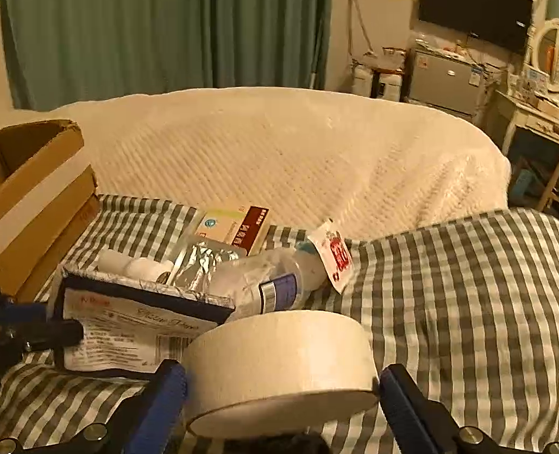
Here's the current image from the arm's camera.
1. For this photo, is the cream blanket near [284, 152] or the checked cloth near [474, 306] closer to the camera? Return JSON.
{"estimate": "checked cloth"}
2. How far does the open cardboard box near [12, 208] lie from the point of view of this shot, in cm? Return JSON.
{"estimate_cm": 26.8}
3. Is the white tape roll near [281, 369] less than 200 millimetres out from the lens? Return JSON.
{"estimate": true}
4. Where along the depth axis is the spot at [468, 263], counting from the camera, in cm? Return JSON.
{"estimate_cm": 26.5}
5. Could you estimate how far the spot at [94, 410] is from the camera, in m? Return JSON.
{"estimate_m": 0.184}
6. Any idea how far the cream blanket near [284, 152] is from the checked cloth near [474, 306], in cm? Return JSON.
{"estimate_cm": 34.3}
